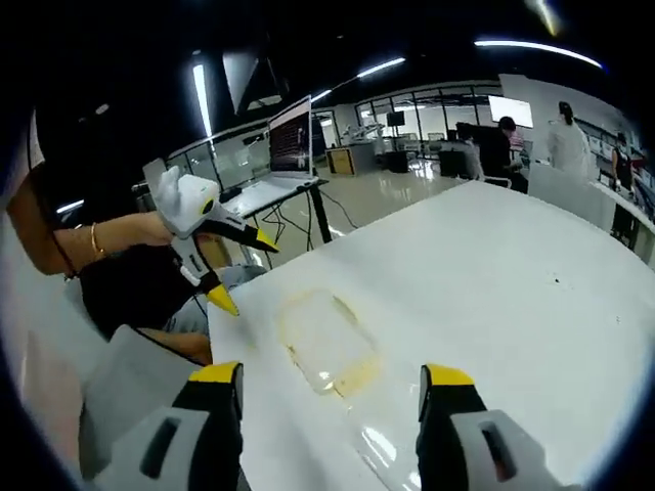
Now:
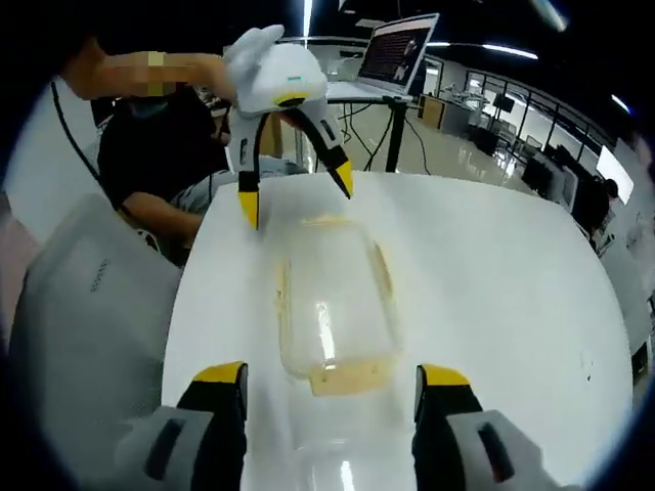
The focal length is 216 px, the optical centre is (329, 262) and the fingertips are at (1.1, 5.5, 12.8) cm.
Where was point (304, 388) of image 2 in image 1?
[333, 395]
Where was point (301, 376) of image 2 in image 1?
[329, 392]
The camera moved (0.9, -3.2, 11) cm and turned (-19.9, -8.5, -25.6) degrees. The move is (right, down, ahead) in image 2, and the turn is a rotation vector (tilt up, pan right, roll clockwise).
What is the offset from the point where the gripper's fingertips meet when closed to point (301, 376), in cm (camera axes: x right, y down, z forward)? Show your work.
Same point in image 1: (329, 392)
Lens distortion: too large to triangulate
Depth by eye ≈ 16.2 cm
Right of the camera ≈ -2.4 cm
Down from the camera ≈ 9.7 cm
Offset = (right, down, depth) - fingertips = (-2.4, 9.7, 16.2) - (1.1, 5.5, 12.8) = (-3.5, 4.2, 3.4) cm
Between the fingers? no
